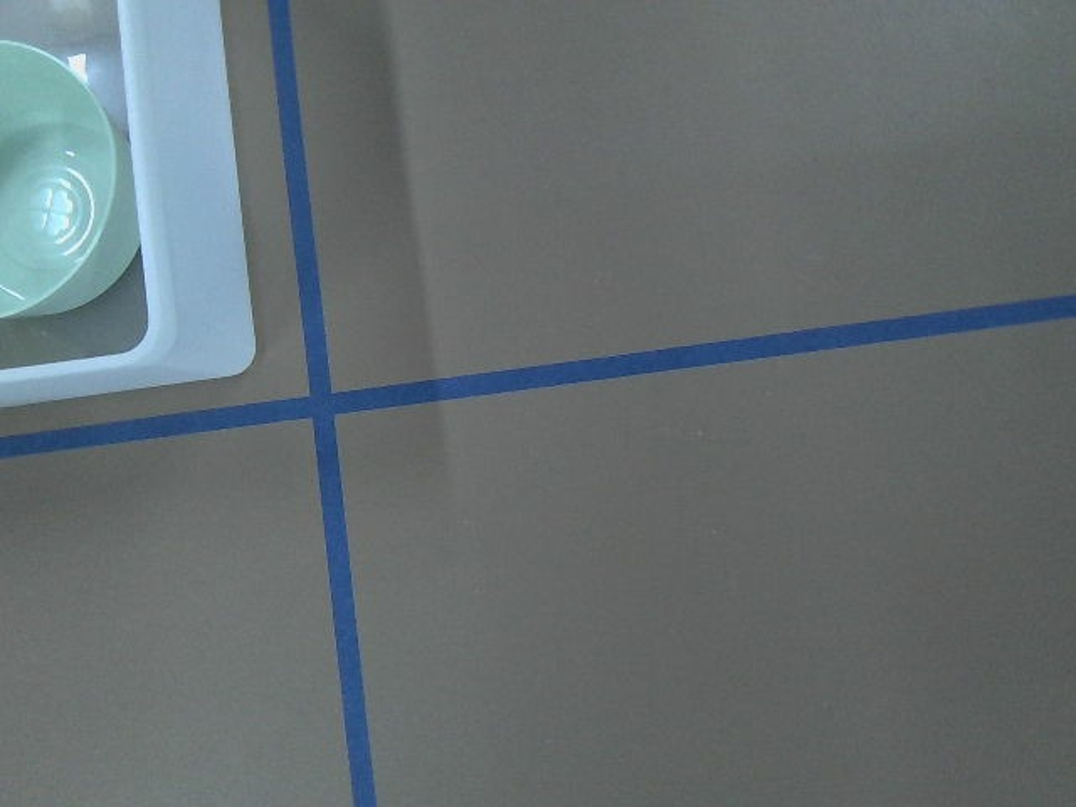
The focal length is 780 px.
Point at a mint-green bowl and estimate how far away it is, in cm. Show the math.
Location: (69, 219)
Edge pixels: (69, 69), (69, 308)
Size in the image = 308 - 69 = 239 px
Real size ≈ 10.3 cm
Distance from the camera = focal length × real size / size in the image = 780 × 10.3 / 239 = 33.6 cm
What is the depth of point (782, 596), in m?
0.34
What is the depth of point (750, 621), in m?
0.34
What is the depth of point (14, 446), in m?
0.36
